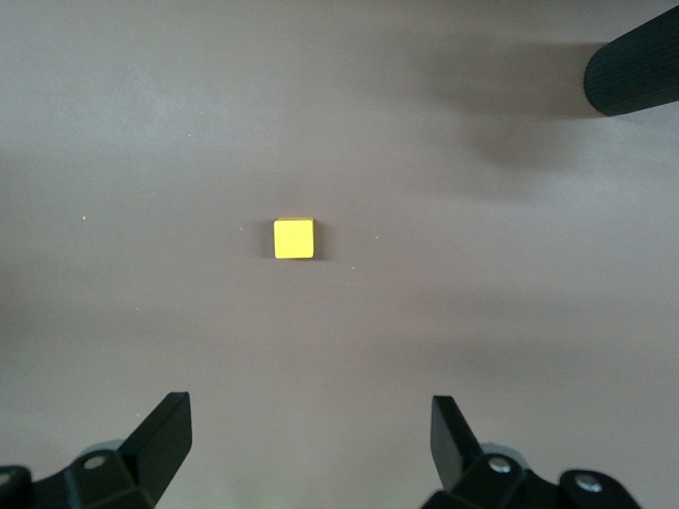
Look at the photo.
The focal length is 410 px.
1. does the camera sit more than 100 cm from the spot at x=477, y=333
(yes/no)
no
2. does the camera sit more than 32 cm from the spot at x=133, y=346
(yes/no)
yes
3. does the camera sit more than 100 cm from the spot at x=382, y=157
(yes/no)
no
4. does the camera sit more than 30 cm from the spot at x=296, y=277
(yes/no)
yes
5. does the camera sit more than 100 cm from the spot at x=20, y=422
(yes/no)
no
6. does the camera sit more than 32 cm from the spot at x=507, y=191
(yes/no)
yes
